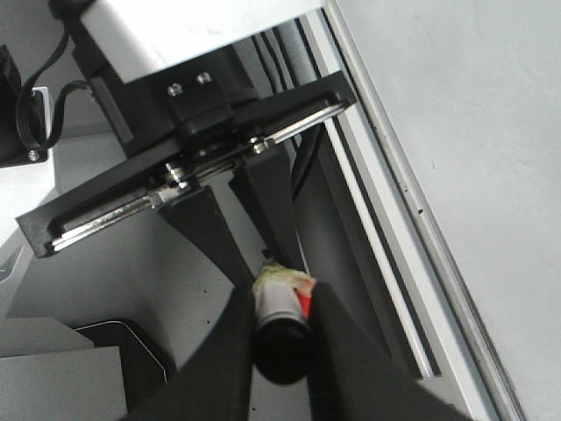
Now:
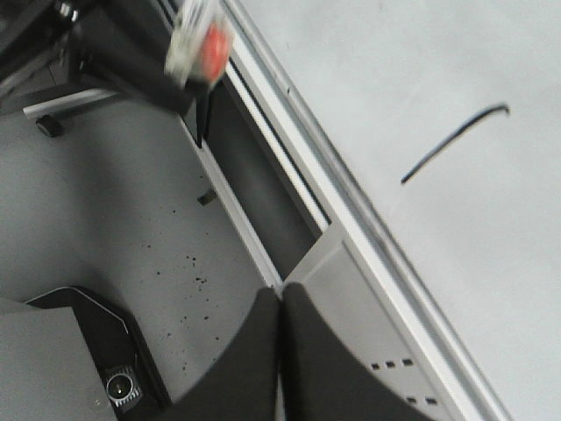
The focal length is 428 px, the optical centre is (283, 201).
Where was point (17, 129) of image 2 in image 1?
[107, 150]
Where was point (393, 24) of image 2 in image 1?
out of view
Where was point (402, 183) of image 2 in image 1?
out of view
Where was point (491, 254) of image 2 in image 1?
out of view
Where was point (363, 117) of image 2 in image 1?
[532, 288]
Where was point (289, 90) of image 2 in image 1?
[422, 212]
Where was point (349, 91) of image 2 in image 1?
[517, 251]
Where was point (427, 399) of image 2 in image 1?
out of view
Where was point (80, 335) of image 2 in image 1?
[120, 380]
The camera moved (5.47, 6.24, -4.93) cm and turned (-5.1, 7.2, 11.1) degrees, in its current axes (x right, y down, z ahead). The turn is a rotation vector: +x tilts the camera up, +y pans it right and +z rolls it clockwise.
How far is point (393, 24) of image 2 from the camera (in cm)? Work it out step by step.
Match in image 1: out of view, so can't triangulate
Depth by eye ≈ 24.9 cm
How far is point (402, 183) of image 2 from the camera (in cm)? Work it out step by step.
Match in image 1: out of view, so can't triangulate
Depth by eye ≈ 29.8 cm
